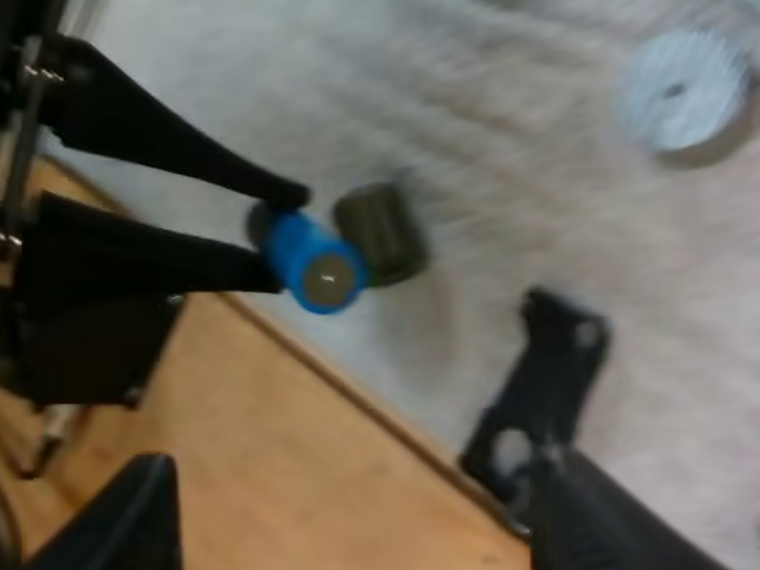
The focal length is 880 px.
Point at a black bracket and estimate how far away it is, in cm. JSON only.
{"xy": [537, 406], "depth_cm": 38.2}
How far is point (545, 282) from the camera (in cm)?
40.2
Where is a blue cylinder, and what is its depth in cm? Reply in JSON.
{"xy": [316, 264], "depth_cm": 20.7}
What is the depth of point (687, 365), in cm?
35.8
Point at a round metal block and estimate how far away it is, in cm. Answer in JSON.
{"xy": [684, 91], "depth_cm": 34.8}
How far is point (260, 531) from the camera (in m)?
0.487
